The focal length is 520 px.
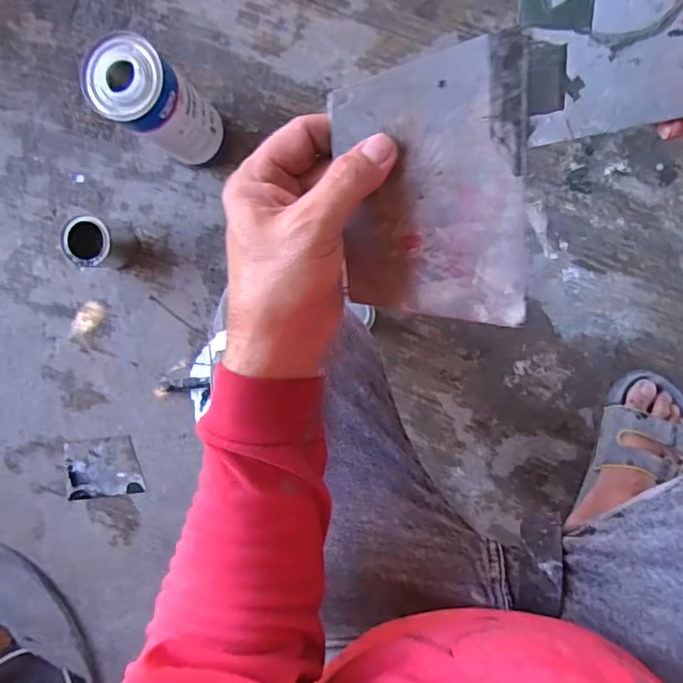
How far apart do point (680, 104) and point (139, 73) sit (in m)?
0.476

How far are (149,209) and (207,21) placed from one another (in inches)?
10.20

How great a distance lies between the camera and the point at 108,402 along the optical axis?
2.541ft

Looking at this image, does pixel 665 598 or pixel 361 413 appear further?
pixel 361 413

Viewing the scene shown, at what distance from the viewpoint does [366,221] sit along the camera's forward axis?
0.967ft

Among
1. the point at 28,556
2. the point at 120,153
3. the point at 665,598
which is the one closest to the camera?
the point at 665,598

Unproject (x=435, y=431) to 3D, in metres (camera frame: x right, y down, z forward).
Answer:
(0.131, 0.125, 0.733)

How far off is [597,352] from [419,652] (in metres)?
0.499

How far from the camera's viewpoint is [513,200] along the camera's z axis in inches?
10.62

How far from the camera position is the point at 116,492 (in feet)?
2.577

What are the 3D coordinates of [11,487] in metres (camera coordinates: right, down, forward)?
(-0.503, 0.223, 0.801)

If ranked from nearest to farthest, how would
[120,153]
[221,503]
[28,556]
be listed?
1. [221,503]
2. [120,153]
3. [28,556]

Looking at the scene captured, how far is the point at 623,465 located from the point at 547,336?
186mm

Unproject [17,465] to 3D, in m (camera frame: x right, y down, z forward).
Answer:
(-0.488, 0.186, 0.792)

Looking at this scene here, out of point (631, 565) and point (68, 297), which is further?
point (68, 297)

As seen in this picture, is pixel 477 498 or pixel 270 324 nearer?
pixel 270 324

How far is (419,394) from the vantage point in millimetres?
731

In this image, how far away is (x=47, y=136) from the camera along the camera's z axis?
0.732 metres

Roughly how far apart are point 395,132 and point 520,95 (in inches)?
2.46

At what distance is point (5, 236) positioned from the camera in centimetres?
76.3

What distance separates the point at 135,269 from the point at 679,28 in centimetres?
67.8

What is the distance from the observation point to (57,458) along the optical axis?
78.8cm

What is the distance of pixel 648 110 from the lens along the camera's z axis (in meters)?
0.238
